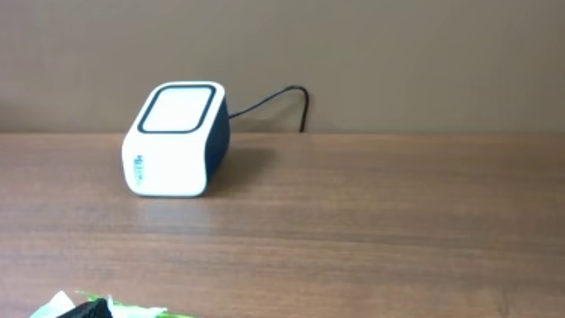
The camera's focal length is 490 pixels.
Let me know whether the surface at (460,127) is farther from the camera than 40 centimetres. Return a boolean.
True
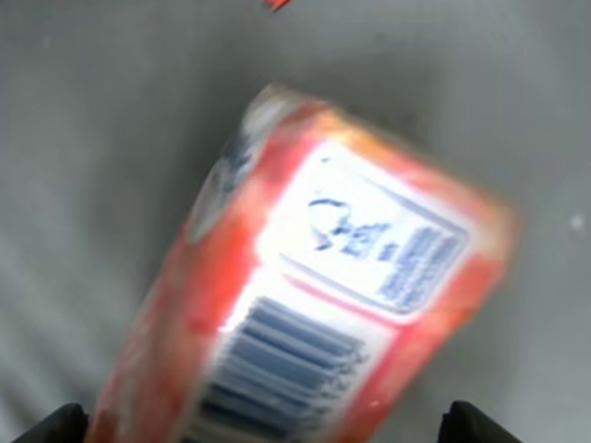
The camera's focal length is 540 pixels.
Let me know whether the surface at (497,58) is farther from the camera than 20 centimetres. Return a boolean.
False
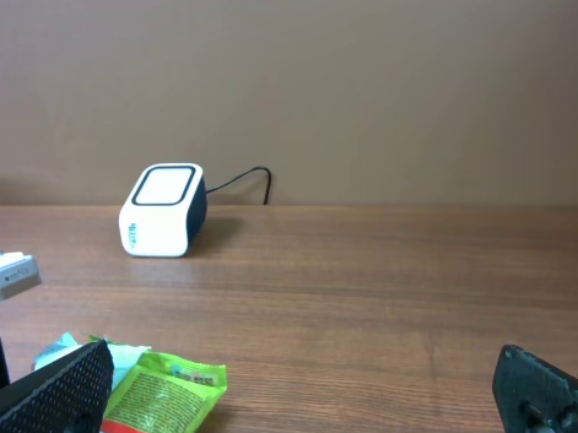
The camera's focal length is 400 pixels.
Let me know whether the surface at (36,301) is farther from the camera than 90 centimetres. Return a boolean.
False
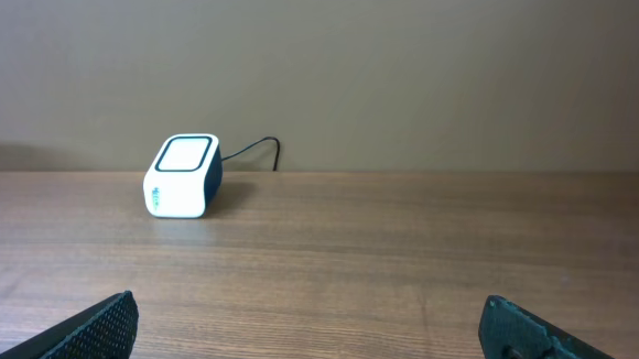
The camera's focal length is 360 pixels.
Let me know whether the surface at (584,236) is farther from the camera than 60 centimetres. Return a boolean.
False
